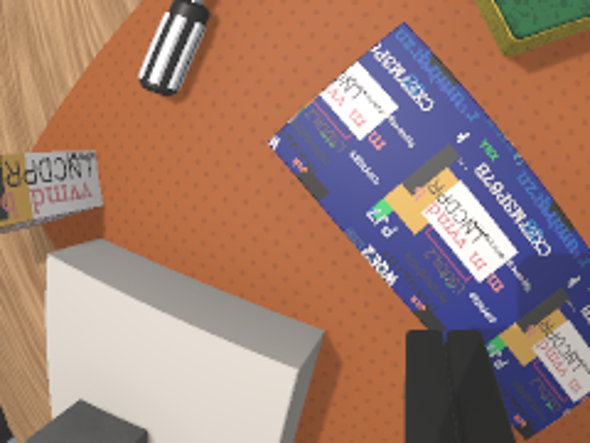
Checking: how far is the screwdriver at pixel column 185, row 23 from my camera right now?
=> 8.4 inches.
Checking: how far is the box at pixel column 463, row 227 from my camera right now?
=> 6.7 inches.
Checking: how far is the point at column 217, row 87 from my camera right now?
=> 9.3 inches.
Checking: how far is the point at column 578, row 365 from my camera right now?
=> 6.3 inches.
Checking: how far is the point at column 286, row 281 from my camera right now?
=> 9.3 inches.
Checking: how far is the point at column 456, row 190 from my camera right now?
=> 6.6 inches.
